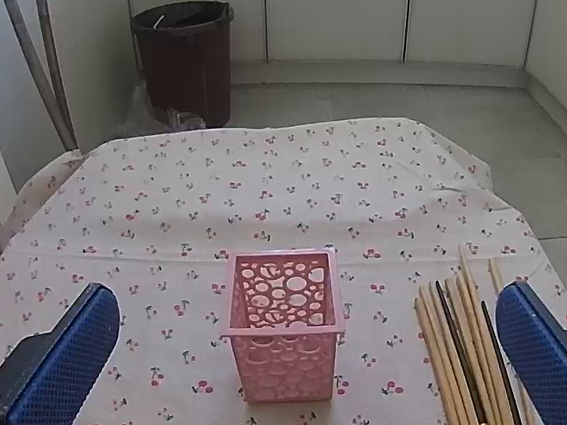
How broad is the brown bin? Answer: 22.2cm
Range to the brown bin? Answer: 104.3cm
